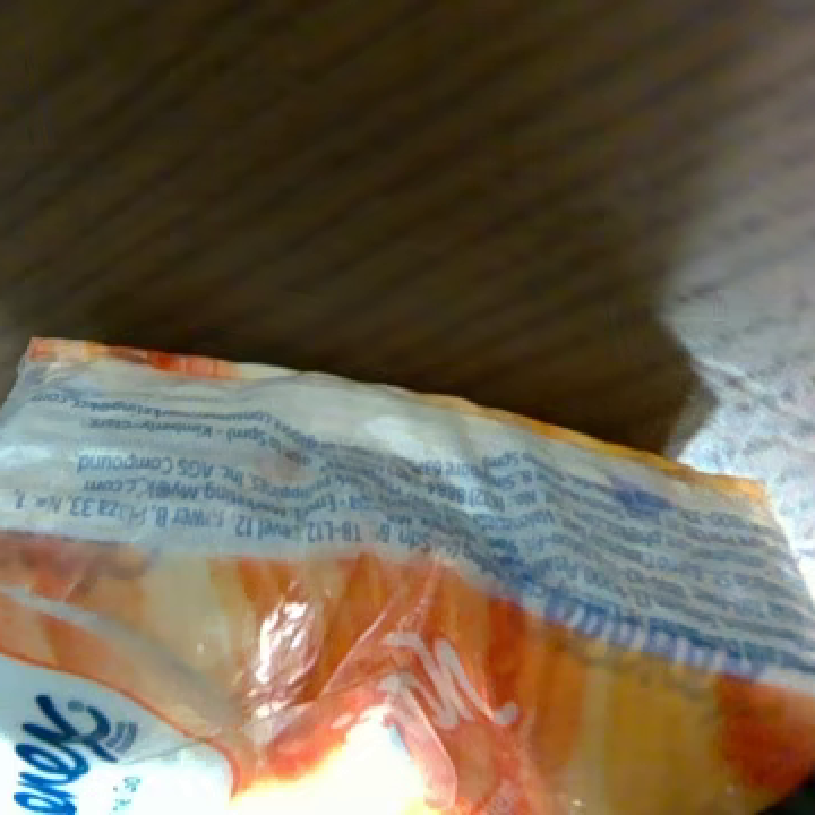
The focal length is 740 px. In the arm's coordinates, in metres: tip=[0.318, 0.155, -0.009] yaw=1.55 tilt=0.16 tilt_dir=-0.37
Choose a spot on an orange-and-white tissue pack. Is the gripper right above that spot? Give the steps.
Orange-and-white tissue pack: at (347, 598)
Going straight down, the gripper lands at: (309, 636)
Error right in the picture: about 0.004 m
Error up in the picture: about 0.035 m
Picture right, in the arm's axes = (cos(yaw), sin(yaw)) = (cos(1.55), sin(1.55)) = (0.021, 1.000)
Picture up, in the arm's axes = (-sin(yaw), cos(yaw)) = (-1.000, 0.021)
Move = error right * picture right + error up * picture up = 0.004 * (0.021, 1.000) + 0.035 * (-1.000, 0.021) = (-0.035, 0.005) m
Goal = tip + move = (0.318, 0.155) + (-0.035, 0.005) = (0.283, 0.160) m
Length of the move = sqrt((-0.035)^2 + 0.005^2) = 0.035 m
Lined up (within 0.02 m)? 0.035 >= 0.02, so no
